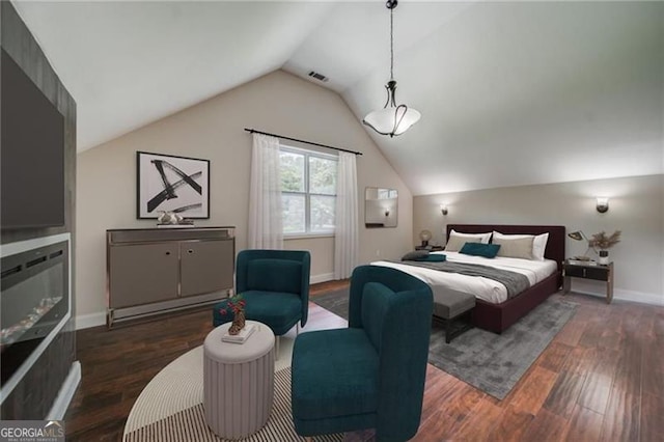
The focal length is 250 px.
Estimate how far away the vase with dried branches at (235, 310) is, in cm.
152.3
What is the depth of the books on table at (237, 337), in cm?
144.9
